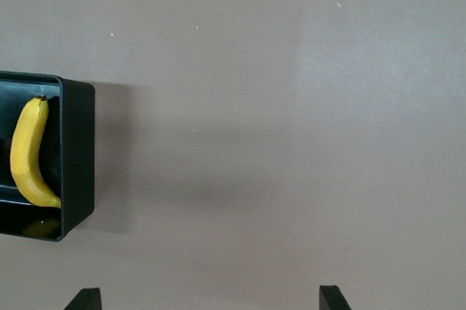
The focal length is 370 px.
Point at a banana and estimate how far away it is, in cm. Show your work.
Location: (28, 134)
Edge pixels: (25, 105), (38, 205)
Size in pixels = √((38 - 25)² + (205 - 105)²) = 101 px
True size ≈ 16.3 cm
Distance = focal length · true size / size in pixels = 370 · 16.3 / 101 = 59.7 cm
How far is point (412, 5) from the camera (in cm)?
49.8
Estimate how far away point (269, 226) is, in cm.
58.6
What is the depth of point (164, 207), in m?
0.611
